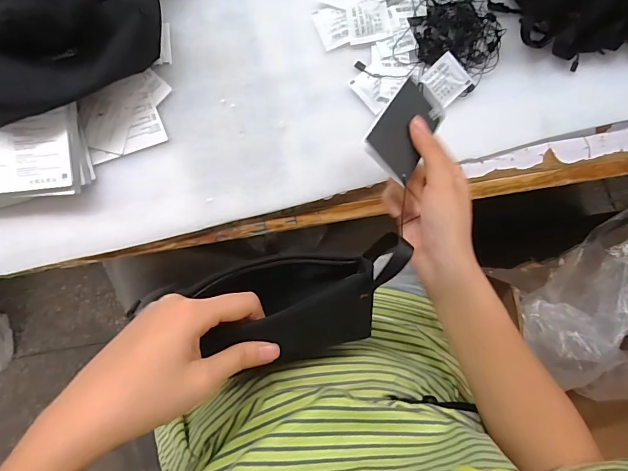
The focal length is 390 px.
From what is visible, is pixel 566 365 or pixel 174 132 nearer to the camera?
pixel 174 132

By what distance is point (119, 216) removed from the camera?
39.1cm

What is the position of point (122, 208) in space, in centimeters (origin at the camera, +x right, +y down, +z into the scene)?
(-18.1, -2.6, 39.0)

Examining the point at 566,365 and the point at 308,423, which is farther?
the point at 566,365

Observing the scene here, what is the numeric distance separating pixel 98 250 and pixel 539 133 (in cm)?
46.0

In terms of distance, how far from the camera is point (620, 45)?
386mm

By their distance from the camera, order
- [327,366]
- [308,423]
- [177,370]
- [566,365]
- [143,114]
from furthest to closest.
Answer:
[566,365] > [143,114] > [327,366] > [308,423] > [177,370]

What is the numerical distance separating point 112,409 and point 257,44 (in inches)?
13.07

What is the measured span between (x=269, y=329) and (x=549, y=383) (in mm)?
243

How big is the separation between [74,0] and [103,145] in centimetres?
12.1

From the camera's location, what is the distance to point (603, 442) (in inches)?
45.38

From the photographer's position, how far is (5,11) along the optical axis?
30.3 centimetres

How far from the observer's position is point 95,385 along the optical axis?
242 millimetres

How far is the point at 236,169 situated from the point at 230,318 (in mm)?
174

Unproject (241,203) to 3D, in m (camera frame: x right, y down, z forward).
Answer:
(-0.070, -0.032, 0.394)

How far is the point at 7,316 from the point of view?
112.7 centimetres

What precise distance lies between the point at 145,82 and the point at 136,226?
0.453 ft

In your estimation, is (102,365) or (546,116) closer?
(102,365)

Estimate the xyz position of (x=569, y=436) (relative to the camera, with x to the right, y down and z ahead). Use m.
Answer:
(0.213, 0.167, 0.318)

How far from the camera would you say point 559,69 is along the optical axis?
0.396 meters

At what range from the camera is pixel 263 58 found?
390 mm

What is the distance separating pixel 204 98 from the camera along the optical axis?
1.274 feet

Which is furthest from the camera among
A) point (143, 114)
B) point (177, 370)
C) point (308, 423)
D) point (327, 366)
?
point (143, 114)
